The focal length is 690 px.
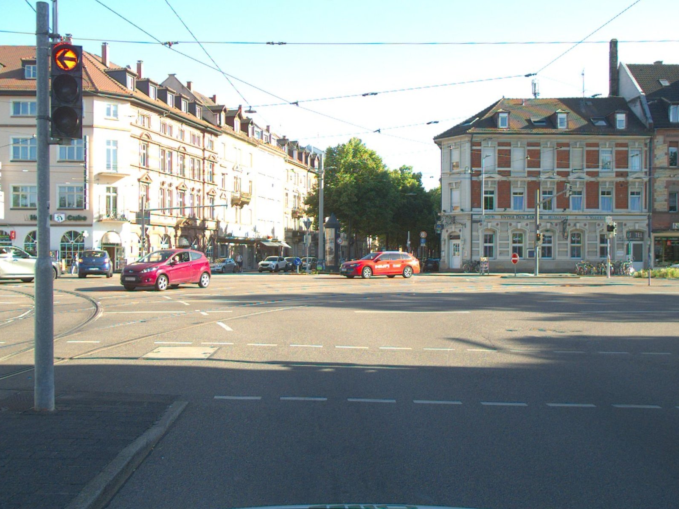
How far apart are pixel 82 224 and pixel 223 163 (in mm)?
23540

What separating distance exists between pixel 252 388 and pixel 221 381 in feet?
1.57

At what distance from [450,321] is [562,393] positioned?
7.13m

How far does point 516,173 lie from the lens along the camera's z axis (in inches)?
2290

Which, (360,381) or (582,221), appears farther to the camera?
(582,221)

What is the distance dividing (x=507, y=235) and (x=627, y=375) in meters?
50.5

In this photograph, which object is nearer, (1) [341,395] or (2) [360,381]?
(1) [341,395]

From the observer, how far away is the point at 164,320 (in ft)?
46.3

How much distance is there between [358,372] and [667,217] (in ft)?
188

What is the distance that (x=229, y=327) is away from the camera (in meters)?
12.8

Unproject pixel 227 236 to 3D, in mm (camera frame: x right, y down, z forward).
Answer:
(-12833, -2014, 78360)

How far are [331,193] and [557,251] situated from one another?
22700 mm

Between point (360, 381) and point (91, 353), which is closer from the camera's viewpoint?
point (360, 381)

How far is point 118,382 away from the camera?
747cm

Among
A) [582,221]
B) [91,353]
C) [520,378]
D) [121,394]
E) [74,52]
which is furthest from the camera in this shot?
[582,221]

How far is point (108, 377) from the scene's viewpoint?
767cm

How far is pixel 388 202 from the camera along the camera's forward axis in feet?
228

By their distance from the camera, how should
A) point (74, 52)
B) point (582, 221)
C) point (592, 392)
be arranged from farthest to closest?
point (582, 221)
point (592, 392)
point (74, 52)

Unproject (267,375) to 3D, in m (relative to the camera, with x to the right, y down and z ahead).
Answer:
(-0.86, 1.38, 8.16)

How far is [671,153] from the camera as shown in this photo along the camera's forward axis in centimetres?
6414

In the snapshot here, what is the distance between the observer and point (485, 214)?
5790cm

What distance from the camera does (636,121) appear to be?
59793 millimetres

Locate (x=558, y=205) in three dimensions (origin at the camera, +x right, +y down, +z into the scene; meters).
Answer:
(18.53, -4.01, 58.41)
